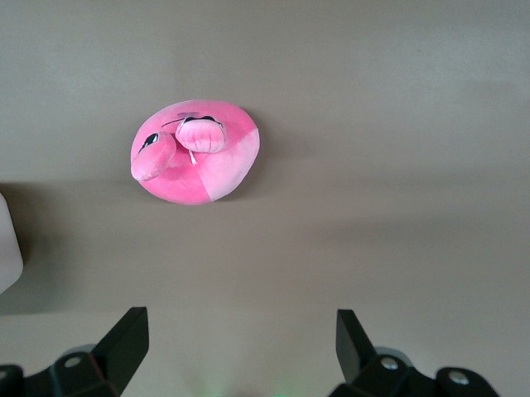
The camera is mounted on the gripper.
After a 40 cm push forward along its pointing axis, is the end effector still shy of the toy at (195,161)? Write 1 for yes and 0 for no. 0
by how far is the toy at (195,161) above or below the gripper axis in the wrist cam image
In cm, please. up: 7.9 cm
Need the left-right offset of the toy at (195,161) wrt the fingertips. In cm, please. left: 7.3 cm
